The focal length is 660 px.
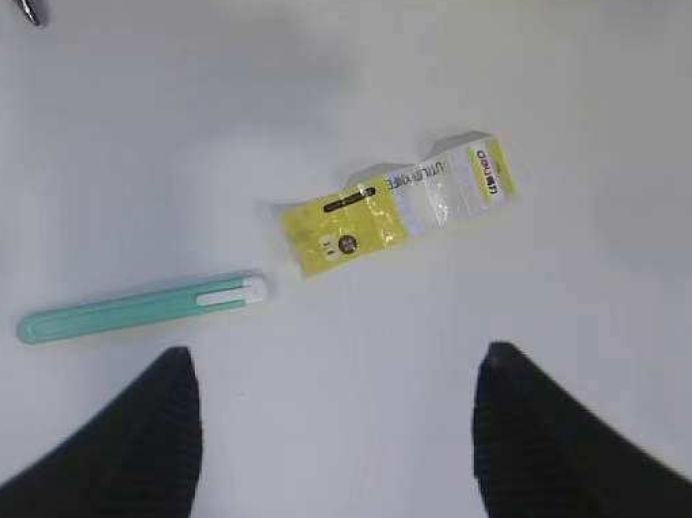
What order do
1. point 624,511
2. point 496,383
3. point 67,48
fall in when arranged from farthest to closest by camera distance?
point 67,48 > point 496,383 > point 624,511

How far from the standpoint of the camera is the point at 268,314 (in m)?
0.371

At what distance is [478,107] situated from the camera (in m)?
0.389

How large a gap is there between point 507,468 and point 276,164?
0.287m

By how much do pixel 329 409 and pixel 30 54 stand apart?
25.1 cm

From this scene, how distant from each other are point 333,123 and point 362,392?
6.05 inches

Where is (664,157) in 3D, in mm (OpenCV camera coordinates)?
(194, -62, 408)

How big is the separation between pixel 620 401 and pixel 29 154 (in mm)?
363

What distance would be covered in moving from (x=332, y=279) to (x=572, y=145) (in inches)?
6.52

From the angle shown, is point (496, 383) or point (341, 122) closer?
point (496, 383)

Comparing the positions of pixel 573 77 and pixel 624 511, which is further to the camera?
pixel 573 77

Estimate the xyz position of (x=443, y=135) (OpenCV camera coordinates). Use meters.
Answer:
(0.057, -0.072, 0.386)

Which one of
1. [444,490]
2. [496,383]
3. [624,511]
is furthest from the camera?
[444,490]

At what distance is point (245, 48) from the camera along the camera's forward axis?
1.206ft

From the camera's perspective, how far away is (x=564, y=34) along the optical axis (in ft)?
1.303

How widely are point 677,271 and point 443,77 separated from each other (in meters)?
0.185

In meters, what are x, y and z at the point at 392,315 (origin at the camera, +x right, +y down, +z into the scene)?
(0.026, 0.032, 0.382)

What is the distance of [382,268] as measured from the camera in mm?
381

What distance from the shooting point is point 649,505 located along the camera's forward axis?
72 millimetres

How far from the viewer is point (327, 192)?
1.231 ft

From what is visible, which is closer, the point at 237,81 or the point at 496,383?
the point at 496,383

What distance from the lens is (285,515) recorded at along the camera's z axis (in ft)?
1.227

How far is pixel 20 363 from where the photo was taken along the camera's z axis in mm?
351
